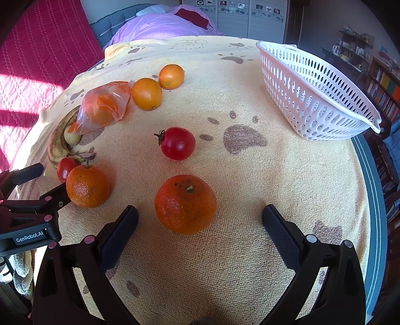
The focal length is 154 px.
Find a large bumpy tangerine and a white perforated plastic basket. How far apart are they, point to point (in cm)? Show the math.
Large bumpy tangerine: at (185, 204), depth ≈ 8.4 cm
White perforated plastic basket: at (317, 97), depth ≈ 8.2 cm
Offset across the image ≈ 12.1 cm
Depth offset = 8.4 - 8.2 = 0.2 cm
Total distance = sqrt(offset across the image^2 + depth offset^2) = sqrt(12.1^2 + 0.2^2) = 12.1 cm
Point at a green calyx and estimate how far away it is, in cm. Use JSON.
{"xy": [160, 136], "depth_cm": 12.6}
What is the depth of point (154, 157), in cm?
14.0
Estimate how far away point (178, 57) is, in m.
0.27
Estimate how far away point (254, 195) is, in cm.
11.6
